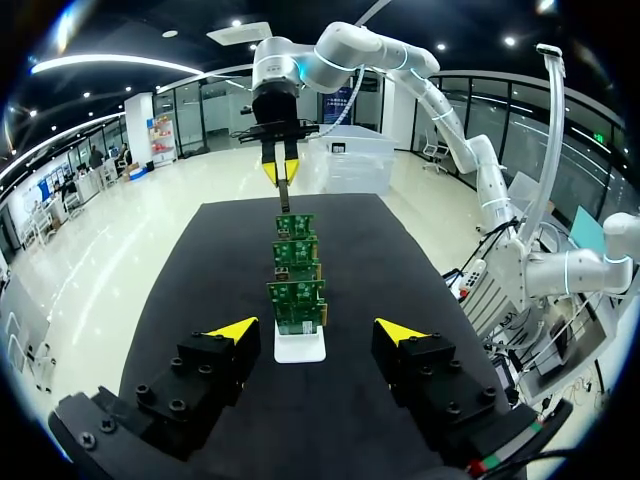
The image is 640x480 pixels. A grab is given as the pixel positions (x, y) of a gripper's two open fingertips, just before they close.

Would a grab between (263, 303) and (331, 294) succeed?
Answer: Yes

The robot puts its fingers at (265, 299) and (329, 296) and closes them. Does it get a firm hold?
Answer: Yes

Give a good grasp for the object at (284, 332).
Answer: [[264, 298], [331, 299]]

